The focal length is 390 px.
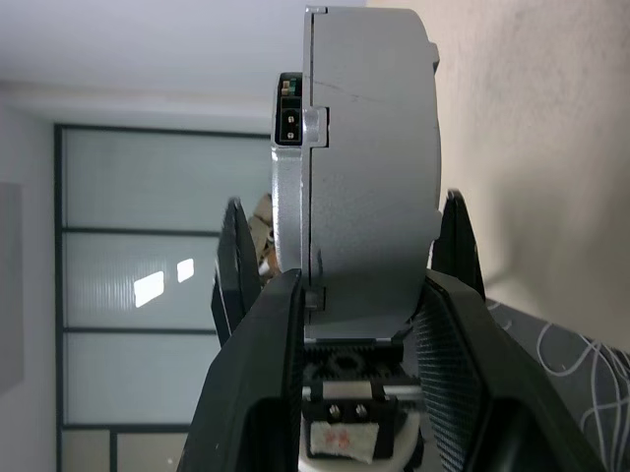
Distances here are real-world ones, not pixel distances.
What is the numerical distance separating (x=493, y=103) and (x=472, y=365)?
9.19 inches

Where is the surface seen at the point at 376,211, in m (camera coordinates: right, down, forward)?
(0.014, -0.005, 0.083)

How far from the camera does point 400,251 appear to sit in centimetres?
8.4

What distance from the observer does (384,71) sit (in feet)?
0.280

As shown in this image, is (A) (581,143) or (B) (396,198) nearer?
(B) (396,198)

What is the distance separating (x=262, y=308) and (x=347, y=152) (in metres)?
0.037

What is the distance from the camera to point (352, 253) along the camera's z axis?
0.085 m

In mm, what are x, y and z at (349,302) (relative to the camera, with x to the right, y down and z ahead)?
(9, 15, 88)

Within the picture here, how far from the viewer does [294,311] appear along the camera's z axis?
7.2 cm

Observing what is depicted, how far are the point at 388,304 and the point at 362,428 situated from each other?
2.66 inches

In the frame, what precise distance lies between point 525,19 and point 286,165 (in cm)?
20.7

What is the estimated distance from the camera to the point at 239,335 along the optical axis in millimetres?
68

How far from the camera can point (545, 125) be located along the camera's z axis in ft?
0.654

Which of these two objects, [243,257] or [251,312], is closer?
[251,312]

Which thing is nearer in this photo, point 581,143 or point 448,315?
point 448,315

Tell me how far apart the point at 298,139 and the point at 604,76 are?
0.500 feet

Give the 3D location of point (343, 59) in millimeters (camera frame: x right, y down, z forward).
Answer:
(7, -39, 85)

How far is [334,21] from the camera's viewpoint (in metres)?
0.089

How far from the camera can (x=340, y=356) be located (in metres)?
0.145

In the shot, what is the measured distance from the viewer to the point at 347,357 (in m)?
0.145
